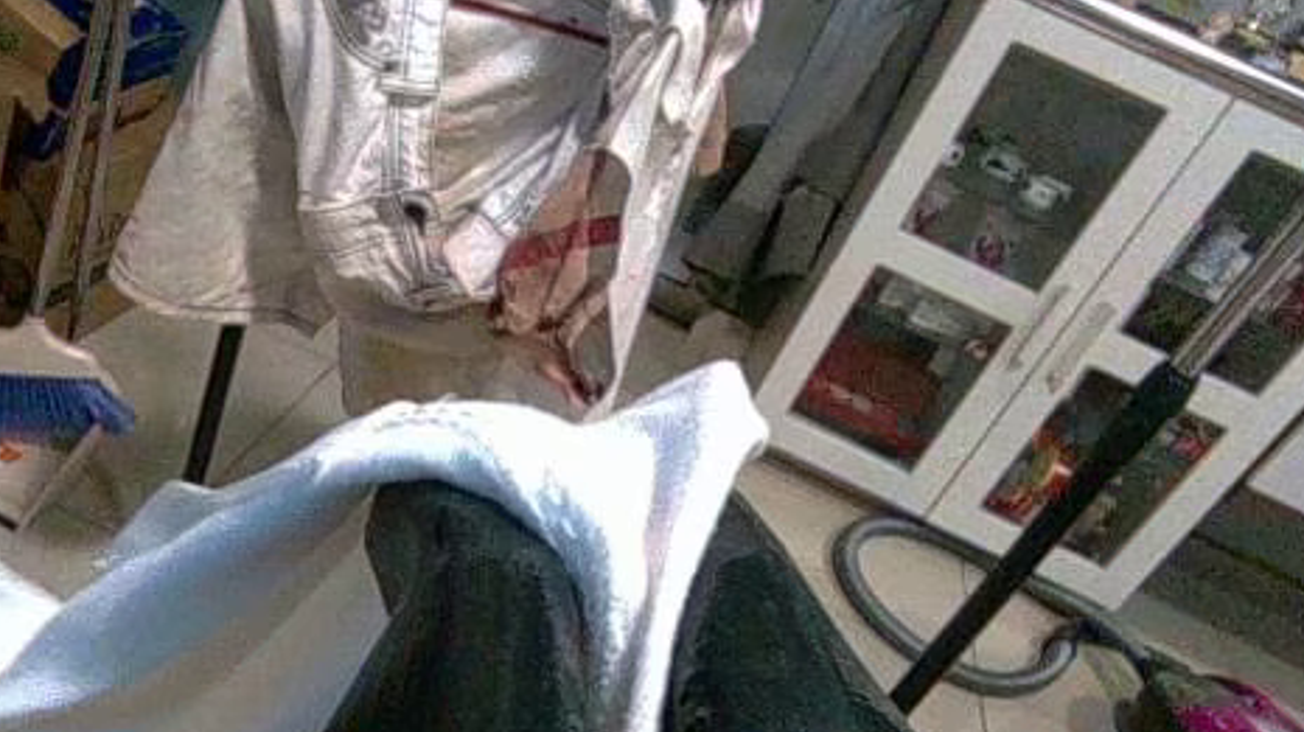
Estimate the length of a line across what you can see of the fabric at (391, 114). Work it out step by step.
Real span ≈ 36.7 cm
Opposite edges: (212, 38), (666, 232)
Span in the image = sqrt((666 - 212)^2 + (232 - 38)^2) = 494 px
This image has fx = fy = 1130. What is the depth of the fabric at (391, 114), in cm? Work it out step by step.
Depth = focal length * real span / span in the image = 1130 * 36.7 / 494 = 83.9 cm
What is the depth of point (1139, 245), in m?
1.54
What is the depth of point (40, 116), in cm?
124.6
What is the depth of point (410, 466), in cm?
8.4
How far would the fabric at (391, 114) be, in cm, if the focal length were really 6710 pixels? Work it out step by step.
Depth = focal length * real span / span in the image = 6710 * 36.7 / 494 = 498.5 cm
